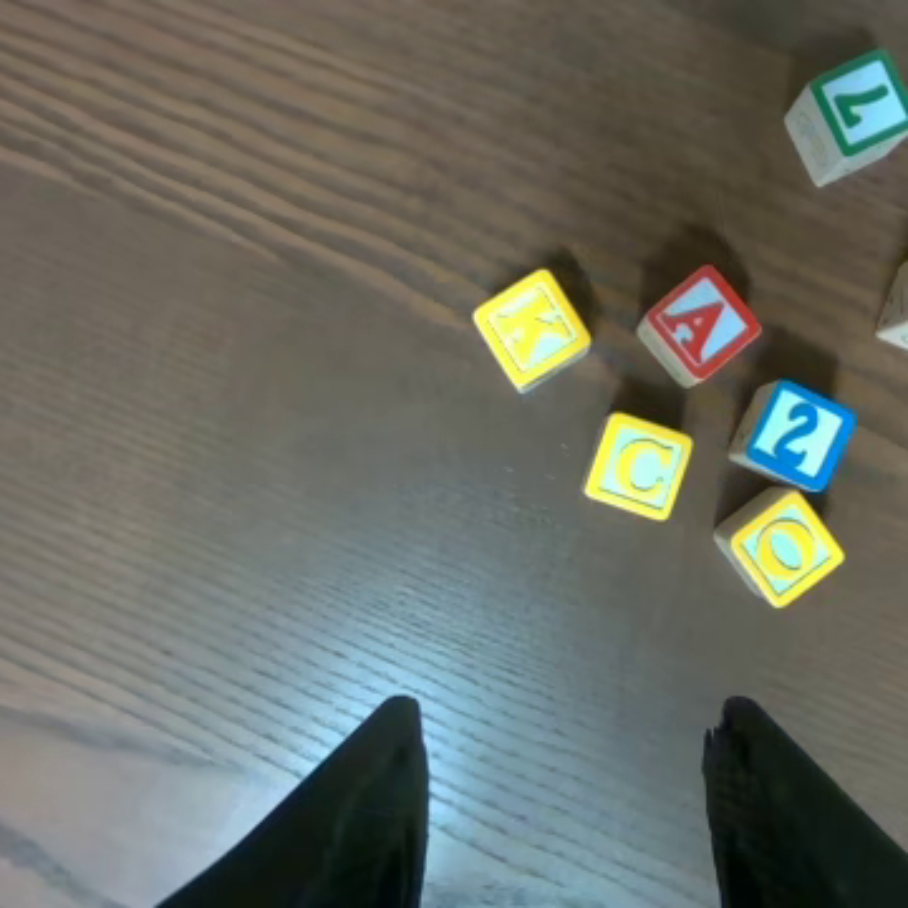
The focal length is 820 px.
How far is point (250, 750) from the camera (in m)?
0.301
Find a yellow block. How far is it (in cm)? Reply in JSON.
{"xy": [530, 324], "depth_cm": 27.3}
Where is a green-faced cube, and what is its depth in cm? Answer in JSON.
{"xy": [848, 122], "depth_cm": 27.6}
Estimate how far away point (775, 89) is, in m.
0.306
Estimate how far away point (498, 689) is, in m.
0.303
